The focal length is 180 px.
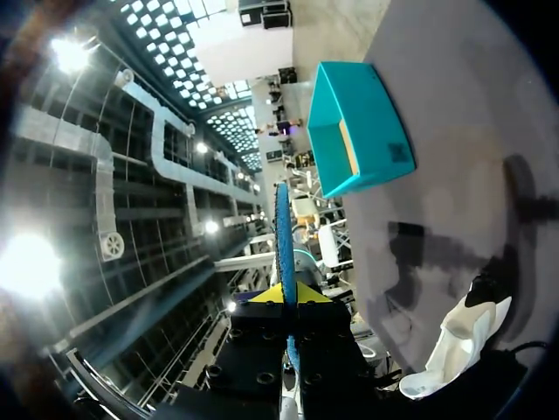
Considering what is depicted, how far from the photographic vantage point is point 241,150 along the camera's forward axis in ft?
24.708

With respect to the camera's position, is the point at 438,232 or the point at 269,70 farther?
the point at 269,70

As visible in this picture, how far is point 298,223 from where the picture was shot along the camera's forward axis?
3.137 m

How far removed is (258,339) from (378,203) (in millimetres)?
548

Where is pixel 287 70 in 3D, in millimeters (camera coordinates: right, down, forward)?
(-111, -4189, 4126)

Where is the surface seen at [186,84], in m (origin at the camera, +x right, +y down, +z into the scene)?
(-3.724, -4.628, 4.485)

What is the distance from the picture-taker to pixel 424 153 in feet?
0.897

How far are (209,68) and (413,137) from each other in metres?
5.631

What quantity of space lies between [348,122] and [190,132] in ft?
24.805

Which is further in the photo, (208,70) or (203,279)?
(203,279)

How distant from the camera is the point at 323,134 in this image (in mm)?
674

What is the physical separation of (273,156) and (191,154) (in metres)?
3.377

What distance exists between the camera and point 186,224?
5761 millimetres

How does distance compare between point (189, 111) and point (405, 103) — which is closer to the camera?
point (405, 103)

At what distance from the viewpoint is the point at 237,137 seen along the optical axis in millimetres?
7246

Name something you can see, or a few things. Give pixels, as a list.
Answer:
- insole (282, 227)

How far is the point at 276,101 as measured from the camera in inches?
253.08

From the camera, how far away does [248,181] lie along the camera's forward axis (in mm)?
7460
